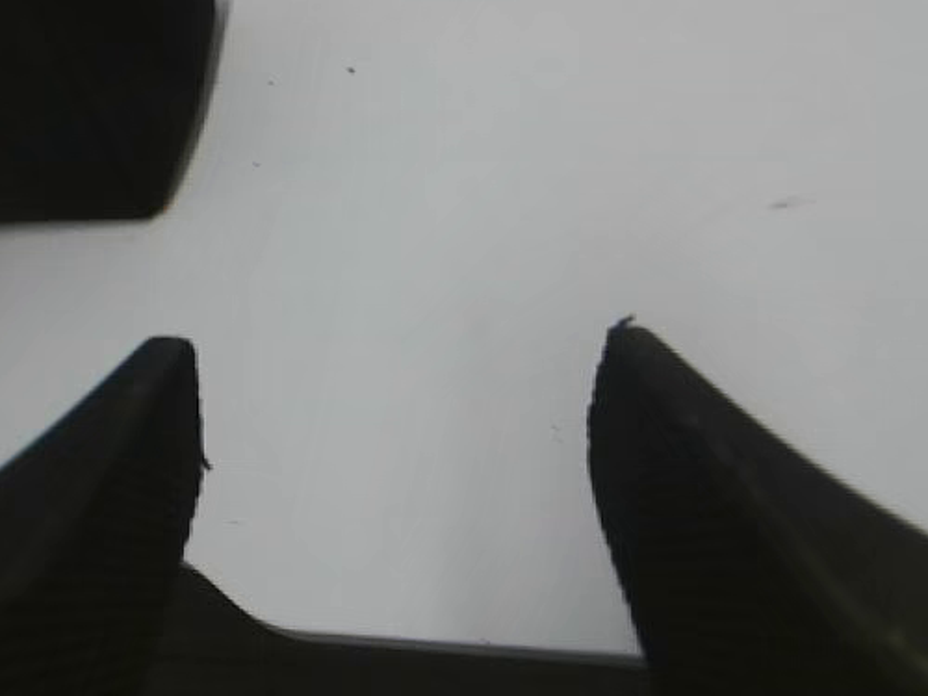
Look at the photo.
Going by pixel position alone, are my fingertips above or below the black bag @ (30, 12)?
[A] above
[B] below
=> B
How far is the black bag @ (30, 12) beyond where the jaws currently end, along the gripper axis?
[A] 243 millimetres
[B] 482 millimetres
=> A
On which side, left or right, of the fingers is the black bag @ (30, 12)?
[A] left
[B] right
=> A
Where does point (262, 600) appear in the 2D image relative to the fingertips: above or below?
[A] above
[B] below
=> B
